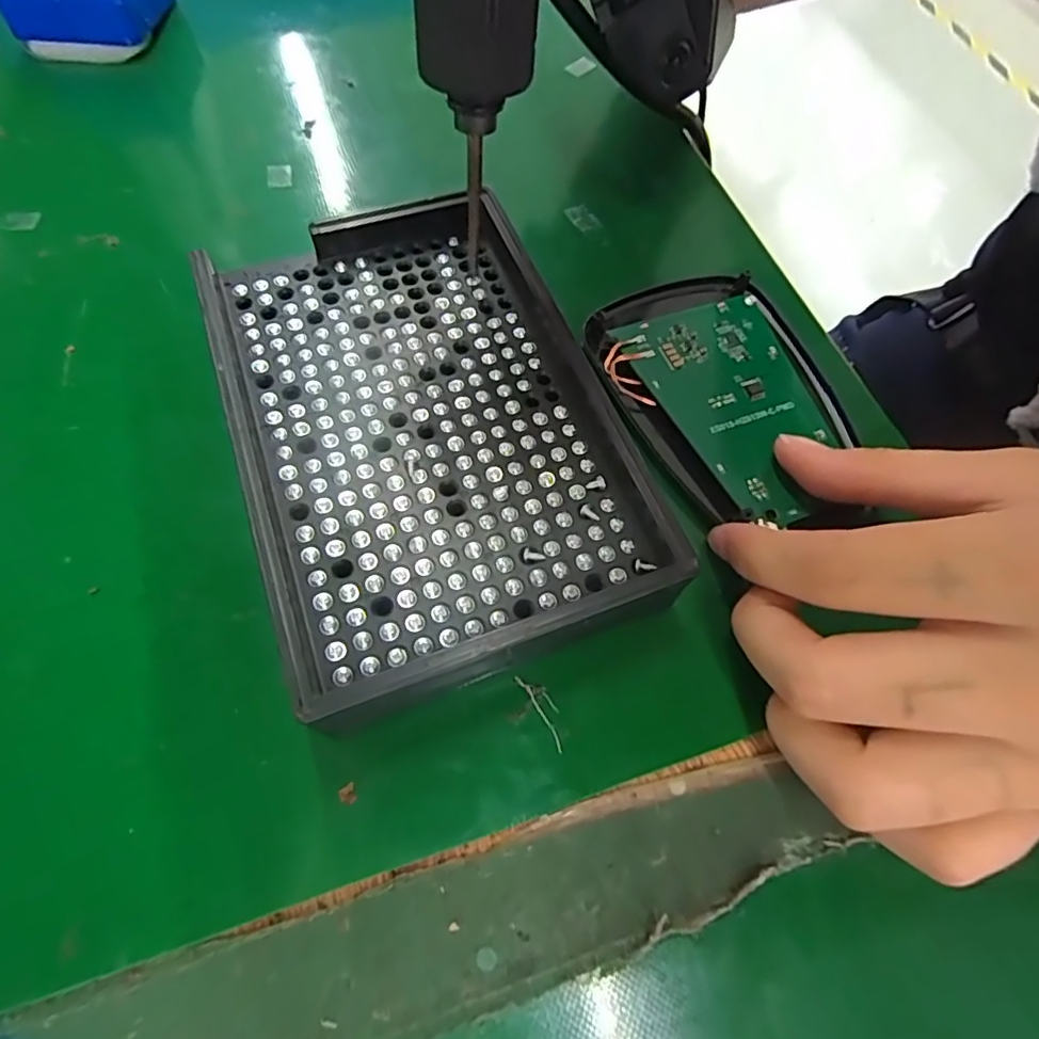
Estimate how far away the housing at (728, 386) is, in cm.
18.0
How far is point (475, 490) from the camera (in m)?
0.149
